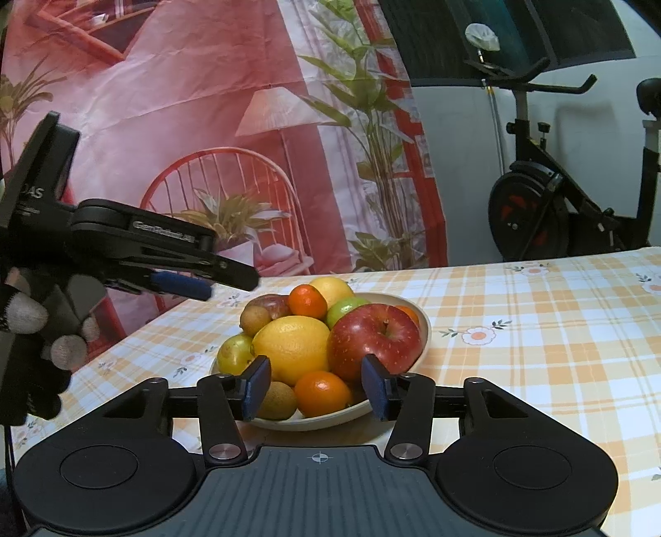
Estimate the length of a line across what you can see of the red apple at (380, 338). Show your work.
Real size: about 6.6 cm
Opposite edges: (327, 351), (419, 330)
Apparent size = sqrt((419 - 327)^2 + (351 - 330)^2) = 94 px
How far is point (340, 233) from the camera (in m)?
0.858
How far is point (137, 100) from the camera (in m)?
0.553
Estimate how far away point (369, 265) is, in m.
0.916
